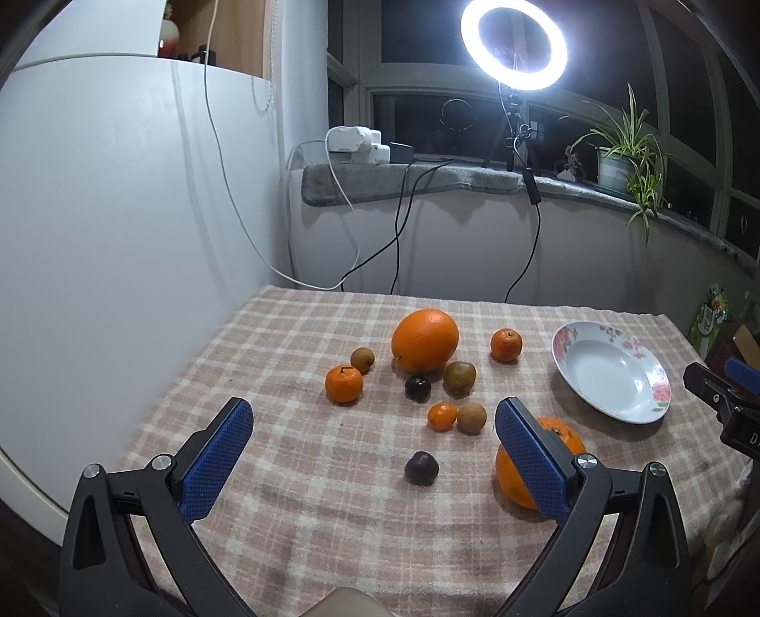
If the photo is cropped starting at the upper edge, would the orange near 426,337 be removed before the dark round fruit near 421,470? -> Yes.
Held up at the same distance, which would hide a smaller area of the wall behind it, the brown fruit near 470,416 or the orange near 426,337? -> The brown fruit.
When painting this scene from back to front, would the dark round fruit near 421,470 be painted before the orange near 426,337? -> No.
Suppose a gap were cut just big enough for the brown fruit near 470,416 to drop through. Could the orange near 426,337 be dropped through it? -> No.
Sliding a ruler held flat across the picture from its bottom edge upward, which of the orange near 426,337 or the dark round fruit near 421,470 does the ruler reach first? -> The dark round fruit.
